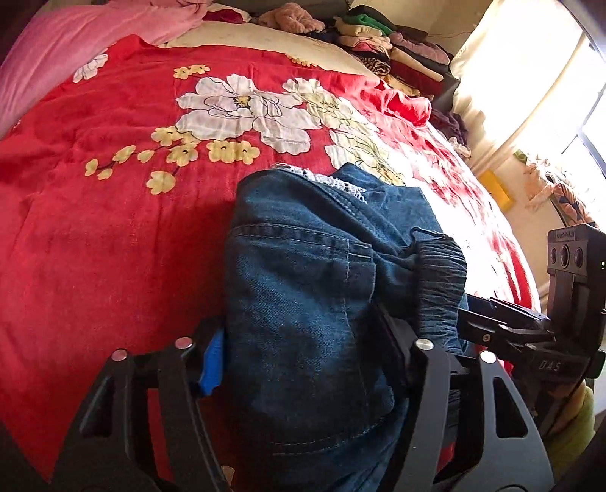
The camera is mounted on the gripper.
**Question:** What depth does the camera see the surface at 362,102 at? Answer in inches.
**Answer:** 15.3 in

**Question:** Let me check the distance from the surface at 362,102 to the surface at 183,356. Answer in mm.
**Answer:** 477 mm

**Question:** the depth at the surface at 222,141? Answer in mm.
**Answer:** 178 mm

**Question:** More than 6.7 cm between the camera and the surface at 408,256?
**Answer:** yes

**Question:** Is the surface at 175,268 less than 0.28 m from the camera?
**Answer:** yes

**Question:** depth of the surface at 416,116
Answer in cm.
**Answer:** 45.7 cm

